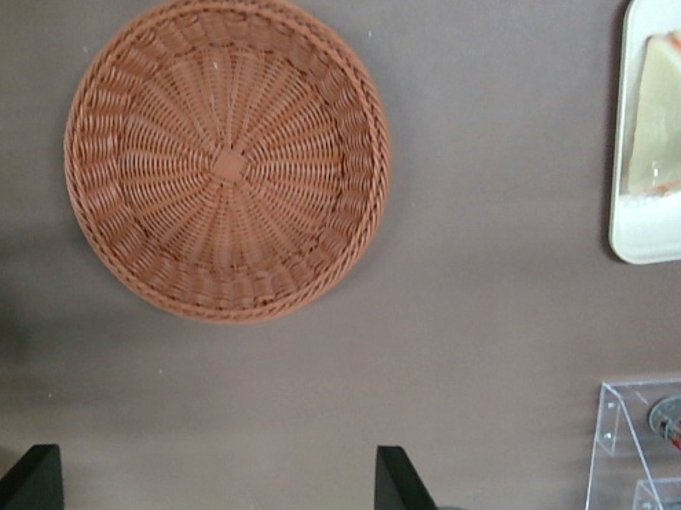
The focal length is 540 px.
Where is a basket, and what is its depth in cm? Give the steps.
Location: (229, 138)
Endpoints: (66, 157), (390, 157)
Size in the image = 390 - 66 = 324 px
Physical size ≈ 29.2 cm
Depth = focal length · physical size / size in the image = 540 · 29.2 / 324 = 48.7 cm
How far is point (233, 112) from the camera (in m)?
0.505
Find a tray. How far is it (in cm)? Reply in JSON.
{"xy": [654, 228], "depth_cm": 53.7}
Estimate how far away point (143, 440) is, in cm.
63.2
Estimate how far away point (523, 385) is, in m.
0.599
